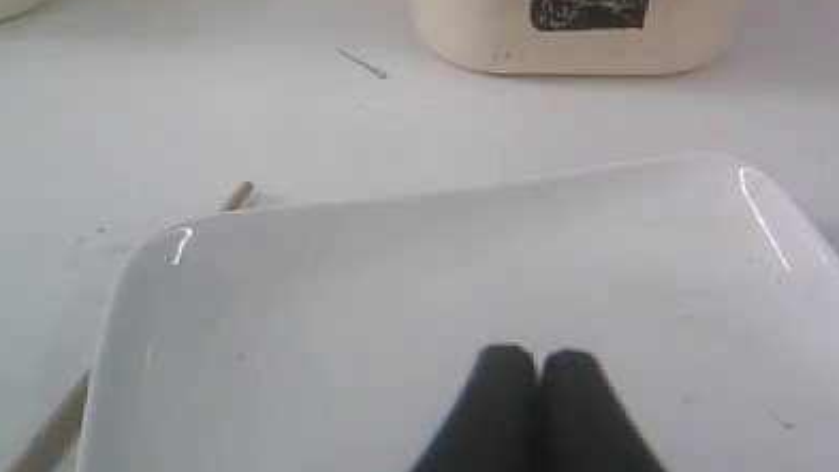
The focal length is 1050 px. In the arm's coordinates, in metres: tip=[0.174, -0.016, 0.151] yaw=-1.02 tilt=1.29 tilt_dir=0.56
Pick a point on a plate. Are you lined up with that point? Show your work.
Plate: at (285, 310)
Going straight down, the gripper lands: below the picture
Error right in the picture ≈ -0.084 m
Error up in the picture ≈ 0.176 m
Picture right, in the arm's axes = (cos(yaw), sin(yaw)) = (cos(-1.02), sin(-1.02)) = (0.523, -0.852)
Picture up, in the arm's axes = (-sin(yaw), cos(yaw)) = (0.852, 0.523)
Move = error right × picture right + error up × picture up = -0.084 × (0.523, -0.852) + 0.176 × (0.852, 0.523) = (0.106, 0.164) m
Goal = tip + move = (0.174, -0.016) + (0.106, 0.164) = (0.280, 0.148) m
Length of the move = √(0.106² + 0.164²) = 0.195 m
Lined up (within 0.02 m)? 0.195 ≥ 0.02, so no
